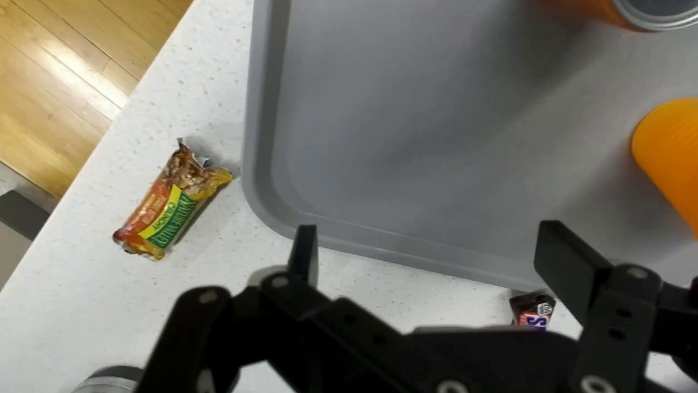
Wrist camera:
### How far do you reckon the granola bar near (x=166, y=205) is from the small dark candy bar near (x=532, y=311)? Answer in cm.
30.9 centimetres

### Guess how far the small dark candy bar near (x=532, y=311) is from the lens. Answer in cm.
33.7 centimetres

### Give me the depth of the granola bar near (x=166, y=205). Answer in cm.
32.3 centimetres

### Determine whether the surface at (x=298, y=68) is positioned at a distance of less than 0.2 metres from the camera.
nope

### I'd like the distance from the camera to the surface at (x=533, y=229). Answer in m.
0.334 metres

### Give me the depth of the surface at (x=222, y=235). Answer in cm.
36.8 centimetres

